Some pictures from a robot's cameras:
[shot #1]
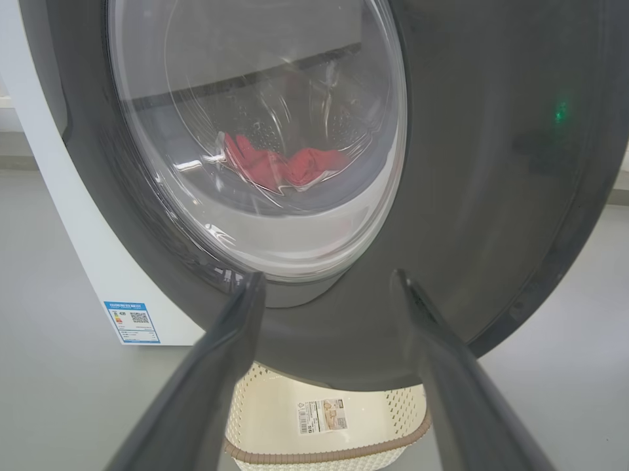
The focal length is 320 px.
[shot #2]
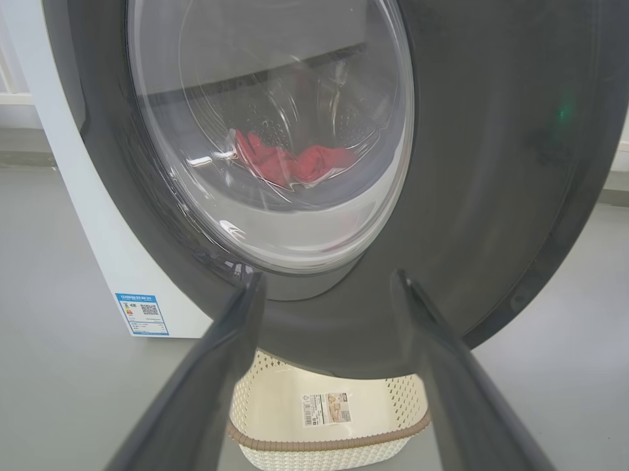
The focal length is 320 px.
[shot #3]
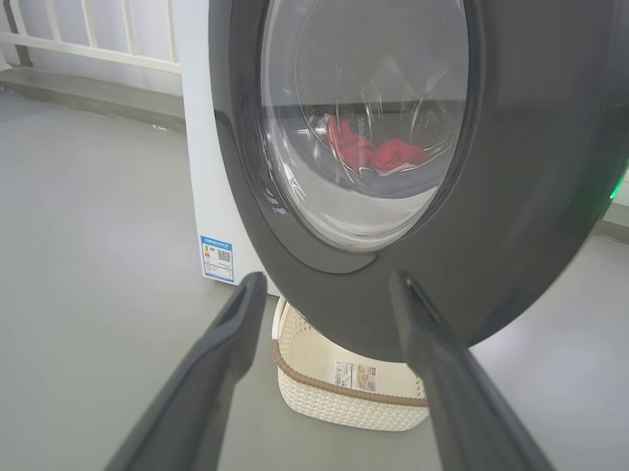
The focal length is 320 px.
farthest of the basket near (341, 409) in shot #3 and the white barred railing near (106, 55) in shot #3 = The white barred railing
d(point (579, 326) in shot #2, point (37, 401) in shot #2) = 1087 mm
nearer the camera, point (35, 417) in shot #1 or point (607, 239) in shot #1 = Point (35, 417) in shot #1
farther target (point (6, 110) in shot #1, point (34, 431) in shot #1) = Point (6, 110) in shot #1
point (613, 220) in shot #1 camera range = 1112 mm
